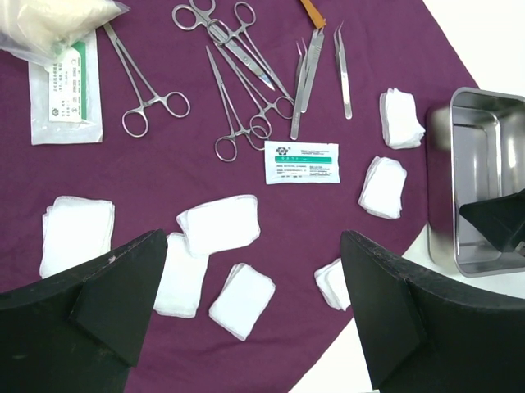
A gripper closing on the small white packet seen at column 290, row 161 needs an opening of about 47 millimetres.
Seen from the camera, the small white packet seen at column 290, row 161 lies at a depth of 369 millimetres.
The cloth seen at column 177, row 299 appears at a camera distance of 315 millimetres.
